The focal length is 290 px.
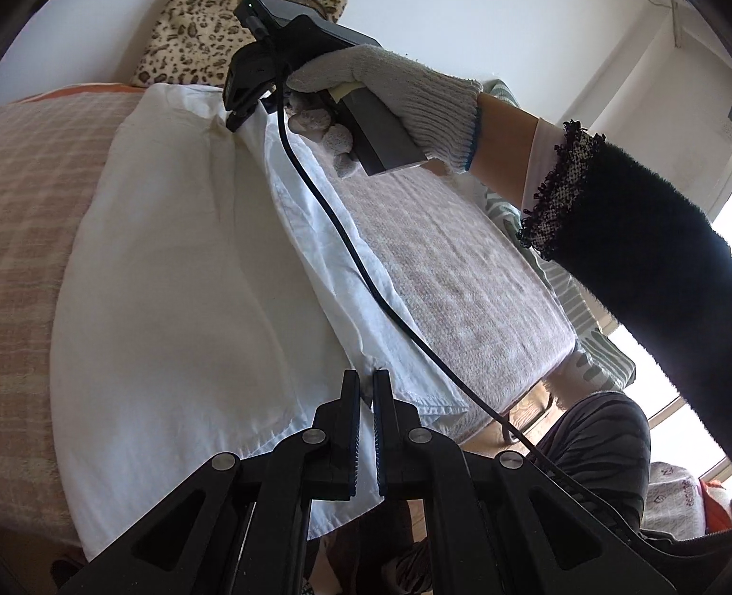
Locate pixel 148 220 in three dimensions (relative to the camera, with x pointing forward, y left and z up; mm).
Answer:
(141, 136, 49)

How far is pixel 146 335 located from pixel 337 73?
7.42 inches

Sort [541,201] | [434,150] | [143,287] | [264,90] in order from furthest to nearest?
[264,90] > [434,150] > [541,201] > [143,287]

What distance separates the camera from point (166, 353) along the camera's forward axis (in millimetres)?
104

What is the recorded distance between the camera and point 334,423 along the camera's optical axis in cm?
8.6

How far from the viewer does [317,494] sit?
0.064 meters

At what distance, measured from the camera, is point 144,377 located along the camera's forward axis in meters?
0.092

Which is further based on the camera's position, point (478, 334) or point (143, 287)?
point (478, 334)

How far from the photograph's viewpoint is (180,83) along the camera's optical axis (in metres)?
0.346

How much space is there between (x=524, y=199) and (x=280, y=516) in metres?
0.200

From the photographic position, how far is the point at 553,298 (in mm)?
596

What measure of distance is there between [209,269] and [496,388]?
0.802 ft

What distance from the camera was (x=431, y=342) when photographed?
0.747 feet

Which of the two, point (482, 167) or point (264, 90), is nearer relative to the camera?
point (482, 167)

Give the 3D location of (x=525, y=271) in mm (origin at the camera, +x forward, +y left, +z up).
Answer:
(594, -362, 59)

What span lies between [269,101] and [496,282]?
0.389m

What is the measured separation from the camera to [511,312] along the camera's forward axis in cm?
37.2

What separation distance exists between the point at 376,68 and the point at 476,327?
0.250 m

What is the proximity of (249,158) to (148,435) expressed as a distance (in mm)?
251

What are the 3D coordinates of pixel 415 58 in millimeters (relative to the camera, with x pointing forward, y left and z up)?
(590, -132, 648)

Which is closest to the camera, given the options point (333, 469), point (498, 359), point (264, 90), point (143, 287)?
point (333, 469)

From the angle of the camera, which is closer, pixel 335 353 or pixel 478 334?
pixel 335 353

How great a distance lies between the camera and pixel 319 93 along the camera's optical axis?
0.563 feet
